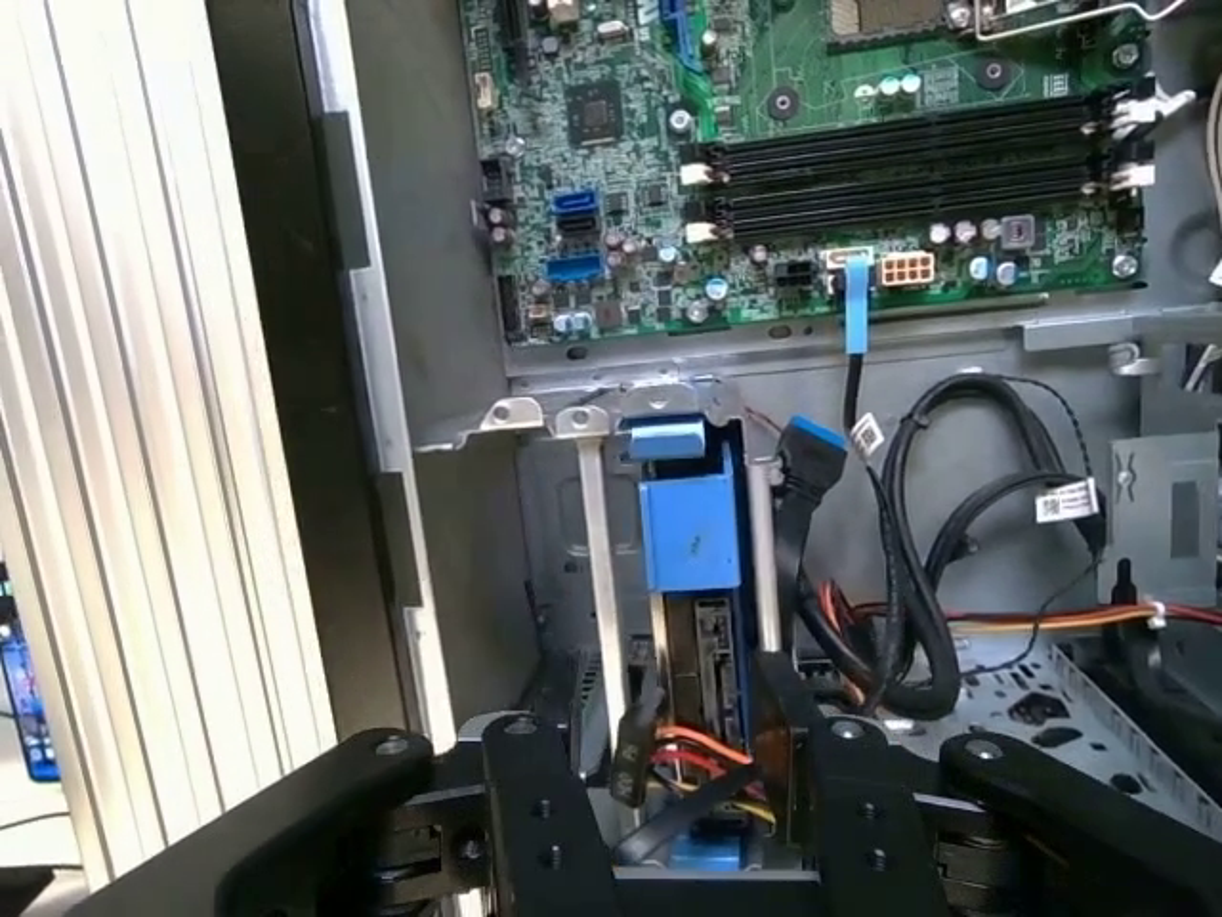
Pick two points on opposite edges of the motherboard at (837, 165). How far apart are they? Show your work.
Real size ≈ 24.0 cm
Edge pixels: (481, 173), (1147, 159)
Apparent size = √((1147 − 481)² + (173 − 159)²) = 666 px
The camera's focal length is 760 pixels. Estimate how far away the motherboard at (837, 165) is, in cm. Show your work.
Distance from the camera = focal length × real size ÷ apparent size = 760 × 24.0 ÷ 666 = 27.4 cm
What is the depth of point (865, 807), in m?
0.087
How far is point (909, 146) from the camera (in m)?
0.276
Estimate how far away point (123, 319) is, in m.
0.368
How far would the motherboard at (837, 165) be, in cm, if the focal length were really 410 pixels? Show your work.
Distance from the camera = focal length × real size ÷ apparent size = 410 × 24.0 ÷ 666 = 14.8 cm
